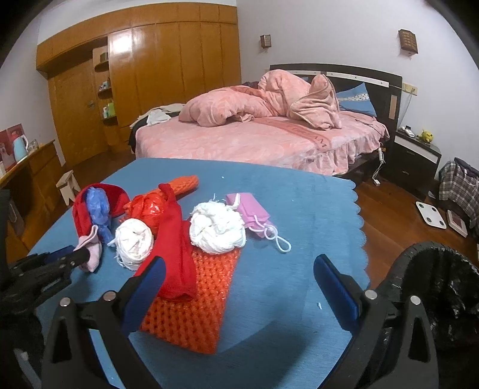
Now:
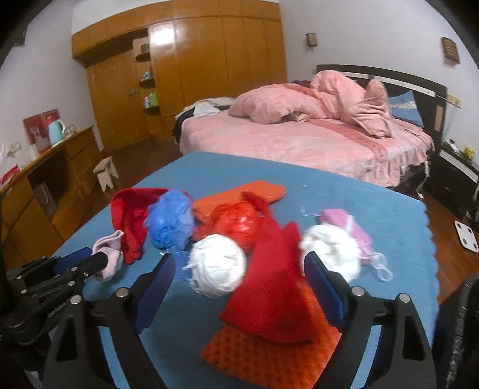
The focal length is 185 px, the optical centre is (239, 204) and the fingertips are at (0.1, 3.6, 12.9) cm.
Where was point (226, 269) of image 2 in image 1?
[134, 242]
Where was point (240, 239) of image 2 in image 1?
[150, 220]
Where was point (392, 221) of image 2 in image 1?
[308, 200]
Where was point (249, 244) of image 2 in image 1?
[157, 224]
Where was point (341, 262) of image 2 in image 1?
[221, 231]
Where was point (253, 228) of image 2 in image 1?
[158, 211]
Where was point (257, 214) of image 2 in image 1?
[164, 200]
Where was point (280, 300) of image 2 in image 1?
[170, 264]
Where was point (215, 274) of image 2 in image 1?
[126, 245]
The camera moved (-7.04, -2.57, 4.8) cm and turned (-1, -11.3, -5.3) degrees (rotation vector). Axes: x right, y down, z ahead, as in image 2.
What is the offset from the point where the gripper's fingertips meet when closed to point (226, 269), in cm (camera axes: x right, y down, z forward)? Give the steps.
Same point in image 1: (134, 242)
Lens distortion: too large to triangulate
Depth ≈ 14.5 cm
Right of the camera ≈ -1.1 cm
Down from the camera ≈ 5.4 cm
Offset = (right, down, depth) - fingertips = (-1.1, 5.4, 14.5) - (0.1, 3.6, 12.9) = (-1.2, 1.8, 1.6) cm
Between the fingers? no
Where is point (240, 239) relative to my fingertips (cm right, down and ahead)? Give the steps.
Same point in image 1: (150, 220)
Lens distortion: too large to triangulate
Depth ≈ 17.5 cm
Right of the camera = (x - centre x) * depth / focal length = (240 - 239) * 17.5 / 185 = 0.1 cm
Down from the camera = (y - centre y) * depth / focal length = (239 - 204) * 17.5 / 185 = 3.3 cm
Offset = (right, down, depth) - fingertips = (0.1, 3.3, 17.5) - (0.1, 3.6, 12.9) = (0.0, -0.3, 4.6) cm
Between the fingers? no
